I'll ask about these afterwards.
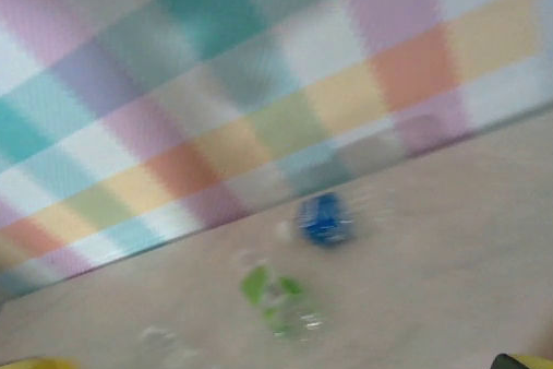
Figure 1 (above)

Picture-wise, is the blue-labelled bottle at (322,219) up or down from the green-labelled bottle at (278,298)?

up

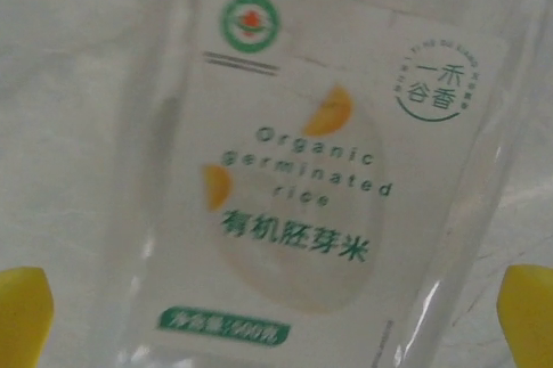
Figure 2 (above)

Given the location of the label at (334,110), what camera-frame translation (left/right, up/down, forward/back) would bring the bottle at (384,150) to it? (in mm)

11 mm left, 8 mm up, 2 mm back

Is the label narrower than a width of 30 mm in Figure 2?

nope

